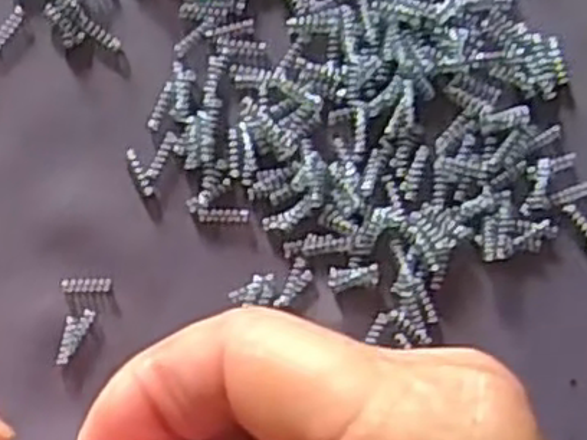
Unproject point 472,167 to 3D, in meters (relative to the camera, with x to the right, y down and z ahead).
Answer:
(0.041, -0.012, 0.236)

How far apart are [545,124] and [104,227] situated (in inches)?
4.21

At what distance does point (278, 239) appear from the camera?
0.230m

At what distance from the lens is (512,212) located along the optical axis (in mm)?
236

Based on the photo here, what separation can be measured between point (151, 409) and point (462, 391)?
0.054 meters

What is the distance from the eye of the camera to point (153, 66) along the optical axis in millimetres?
231

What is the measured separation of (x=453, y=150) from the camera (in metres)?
0.236

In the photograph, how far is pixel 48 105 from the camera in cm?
22.8

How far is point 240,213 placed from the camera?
0.230 metres

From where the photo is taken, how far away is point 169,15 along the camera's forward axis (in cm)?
23.3

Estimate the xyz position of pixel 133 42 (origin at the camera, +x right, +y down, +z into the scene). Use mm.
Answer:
(-38, -42, 231)

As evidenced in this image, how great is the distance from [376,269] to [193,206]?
45 millimetres

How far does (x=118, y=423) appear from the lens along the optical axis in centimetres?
17.1

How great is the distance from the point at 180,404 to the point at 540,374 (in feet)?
0.341

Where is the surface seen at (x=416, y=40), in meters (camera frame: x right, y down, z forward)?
(0.028, -0.042, 0.236)

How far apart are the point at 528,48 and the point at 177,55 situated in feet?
0.270

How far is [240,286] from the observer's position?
0.750ft
